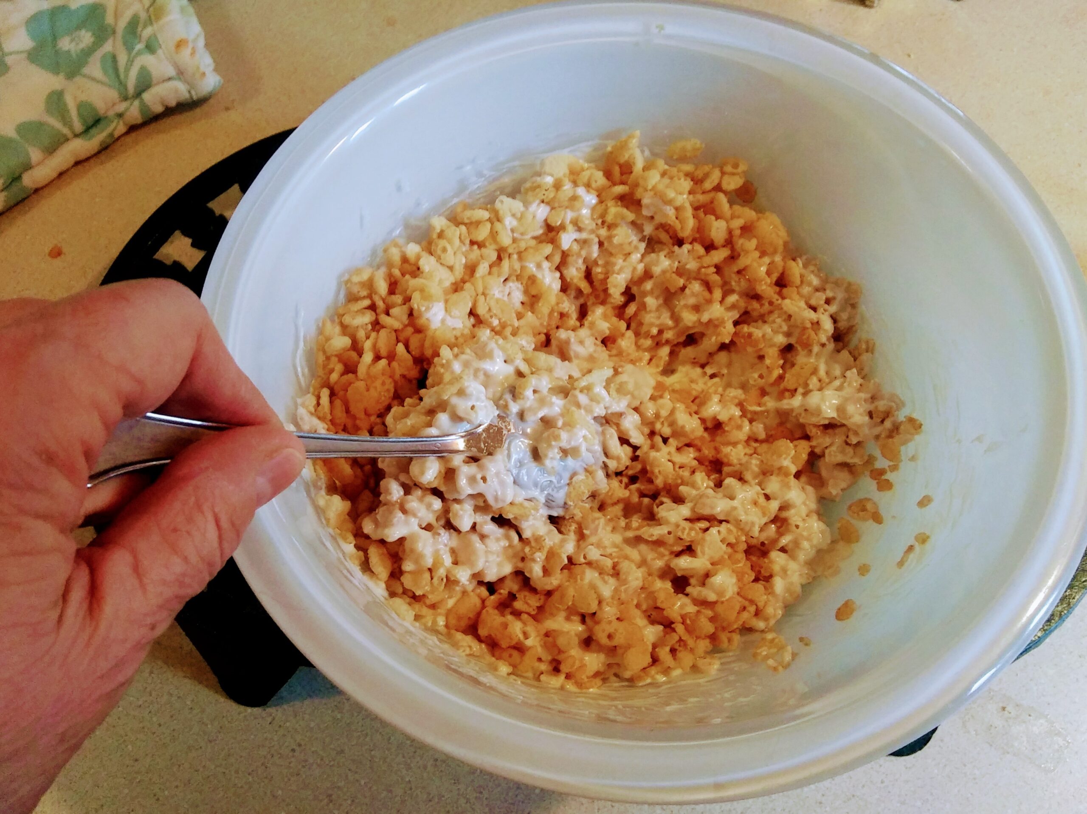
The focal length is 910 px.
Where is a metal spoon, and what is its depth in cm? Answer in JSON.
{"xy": [185, 432], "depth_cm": 26.2}
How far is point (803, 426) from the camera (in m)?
0.353
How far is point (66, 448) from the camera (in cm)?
21.5
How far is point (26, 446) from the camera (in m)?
0.209
